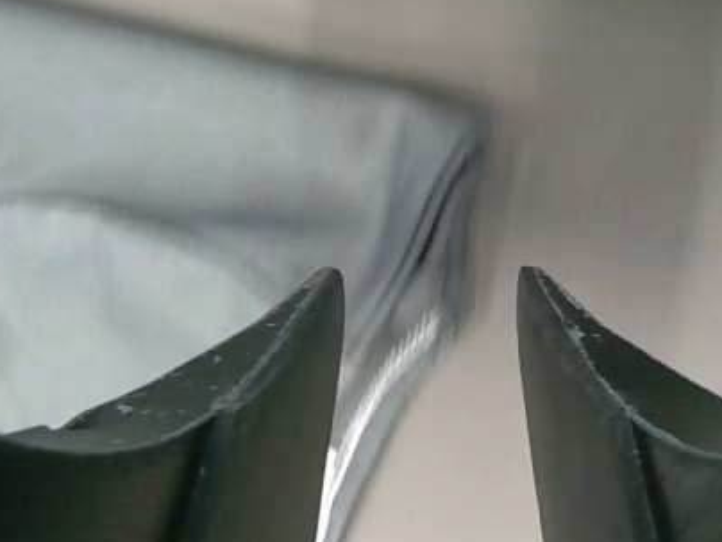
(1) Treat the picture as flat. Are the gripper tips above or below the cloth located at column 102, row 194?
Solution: below
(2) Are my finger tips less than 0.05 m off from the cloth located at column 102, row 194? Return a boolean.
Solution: false
